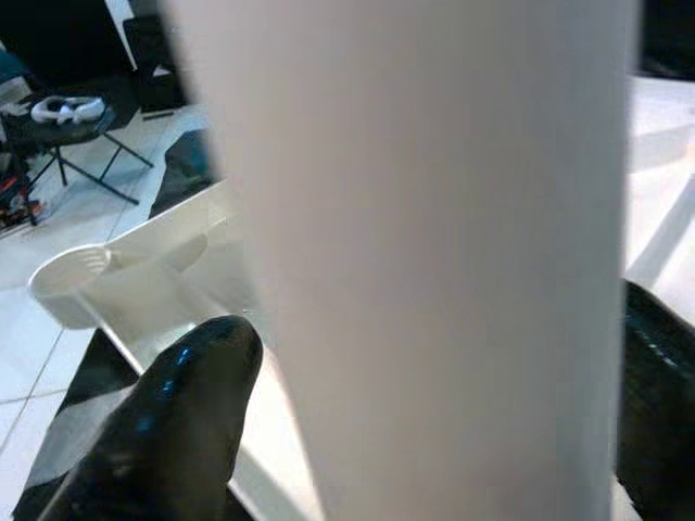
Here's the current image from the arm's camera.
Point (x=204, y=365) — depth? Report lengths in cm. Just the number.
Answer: 7.5
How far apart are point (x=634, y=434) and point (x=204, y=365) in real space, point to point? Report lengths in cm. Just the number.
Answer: 6.9
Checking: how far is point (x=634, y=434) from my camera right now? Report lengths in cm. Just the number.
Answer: 6.7
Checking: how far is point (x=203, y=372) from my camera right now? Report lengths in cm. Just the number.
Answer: 7.4
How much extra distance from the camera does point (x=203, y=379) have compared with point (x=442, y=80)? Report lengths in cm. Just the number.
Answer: 3.5
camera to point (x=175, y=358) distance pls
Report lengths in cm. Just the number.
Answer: 7.5
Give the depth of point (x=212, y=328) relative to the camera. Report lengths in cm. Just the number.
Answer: 8.7
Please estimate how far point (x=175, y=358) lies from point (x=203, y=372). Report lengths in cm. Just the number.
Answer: 0.6
